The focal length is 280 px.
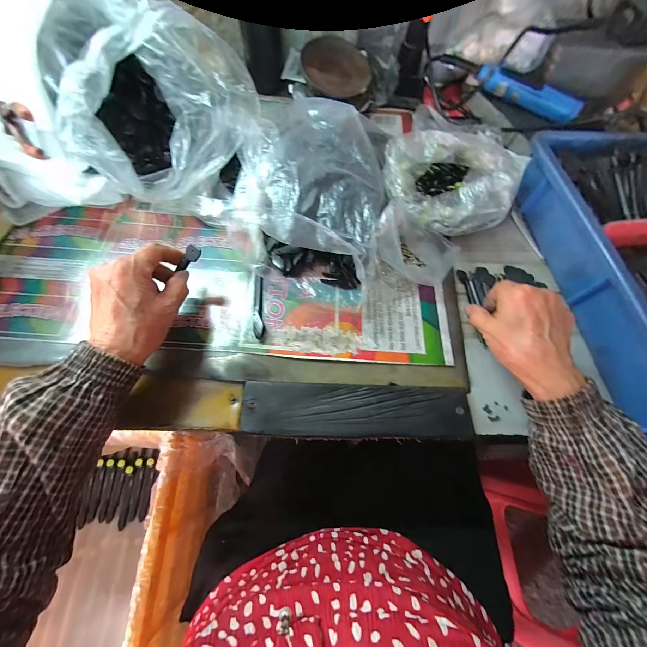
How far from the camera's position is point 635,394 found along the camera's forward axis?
278 mm

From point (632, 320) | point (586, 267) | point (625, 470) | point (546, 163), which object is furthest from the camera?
point (546, 163)

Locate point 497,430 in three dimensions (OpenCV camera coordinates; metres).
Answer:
(0.179, 0.110, 0.287)

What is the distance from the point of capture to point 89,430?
0.208 m

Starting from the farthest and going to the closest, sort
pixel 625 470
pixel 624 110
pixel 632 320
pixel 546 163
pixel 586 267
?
pixel 624 110
pixel 546 163
pixel 586 267
pixel 632 320
pixel 625 470

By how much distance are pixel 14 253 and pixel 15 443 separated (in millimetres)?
292

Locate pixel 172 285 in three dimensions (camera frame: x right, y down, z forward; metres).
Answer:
(-0.144, -0.037, 0.268)

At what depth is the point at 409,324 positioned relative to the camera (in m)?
0.329

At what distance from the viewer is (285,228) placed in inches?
12.85

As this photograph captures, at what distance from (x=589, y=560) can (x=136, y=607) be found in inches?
18.10

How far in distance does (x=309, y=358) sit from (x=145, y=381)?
16.4cm

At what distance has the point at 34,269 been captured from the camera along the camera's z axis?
0.330 m

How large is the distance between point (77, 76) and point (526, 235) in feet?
1.840

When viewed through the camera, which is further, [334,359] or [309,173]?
[309,173]

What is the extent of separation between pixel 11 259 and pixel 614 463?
2.065 ft

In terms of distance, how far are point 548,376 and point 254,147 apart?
0.411 meters

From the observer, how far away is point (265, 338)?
308 millimetres

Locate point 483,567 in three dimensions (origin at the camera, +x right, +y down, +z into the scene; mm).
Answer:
(214, 327, 376)

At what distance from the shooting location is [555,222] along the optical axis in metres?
0.360

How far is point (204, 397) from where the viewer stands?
27.8 cm

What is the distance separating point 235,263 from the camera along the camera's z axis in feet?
1.131

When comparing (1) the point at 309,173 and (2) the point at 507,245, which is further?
(2) the point at 507,245

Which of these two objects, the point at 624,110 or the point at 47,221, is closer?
the point at 47,221
